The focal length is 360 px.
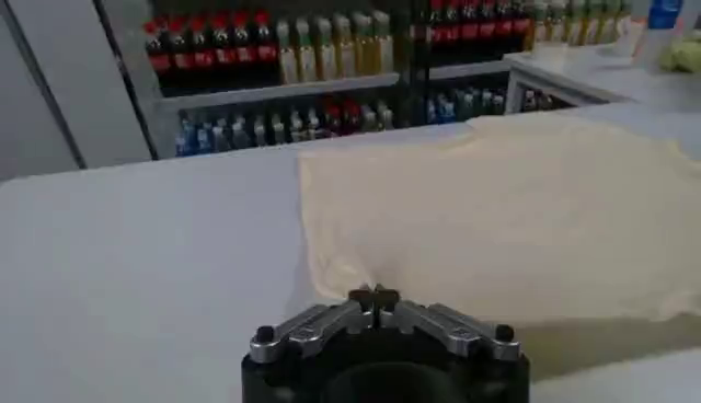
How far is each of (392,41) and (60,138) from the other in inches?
67.74

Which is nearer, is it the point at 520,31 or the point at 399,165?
the point at 399,165

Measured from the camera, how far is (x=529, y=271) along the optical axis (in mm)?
344

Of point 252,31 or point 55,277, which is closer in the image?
point 55,277

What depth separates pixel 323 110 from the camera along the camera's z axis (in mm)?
1456

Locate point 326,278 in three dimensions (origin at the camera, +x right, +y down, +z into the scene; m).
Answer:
(-0.024, 0.070, 0.350)

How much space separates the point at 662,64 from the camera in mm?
940

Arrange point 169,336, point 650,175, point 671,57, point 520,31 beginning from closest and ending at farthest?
1. point 169,336
2. point 650,175
3. point 671,57
4. point 520,31

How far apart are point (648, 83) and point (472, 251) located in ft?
2.676

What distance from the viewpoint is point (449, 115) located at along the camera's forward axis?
4.805 ft

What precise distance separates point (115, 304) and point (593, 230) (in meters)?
0.493

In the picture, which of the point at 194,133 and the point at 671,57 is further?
the point at 194,133

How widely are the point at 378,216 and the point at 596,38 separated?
1.538 metres

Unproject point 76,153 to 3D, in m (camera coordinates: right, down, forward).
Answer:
(-1.431, -0.272, 1.862)

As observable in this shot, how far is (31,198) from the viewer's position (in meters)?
0.534

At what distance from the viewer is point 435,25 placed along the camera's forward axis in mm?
1323

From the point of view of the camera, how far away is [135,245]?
0.418m

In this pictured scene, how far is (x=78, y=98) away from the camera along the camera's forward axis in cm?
175.6

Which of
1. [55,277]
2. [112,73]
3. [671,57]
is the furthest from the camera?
[112,73]

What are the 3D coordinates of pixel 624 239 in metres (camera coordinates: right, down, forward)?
(0.286, 0.035, 0.375)

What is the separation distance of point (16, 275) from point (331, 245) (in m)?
0.338

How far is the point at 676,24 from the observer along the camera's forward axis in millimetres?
948

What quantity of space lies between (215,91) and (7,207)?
845 millimetres
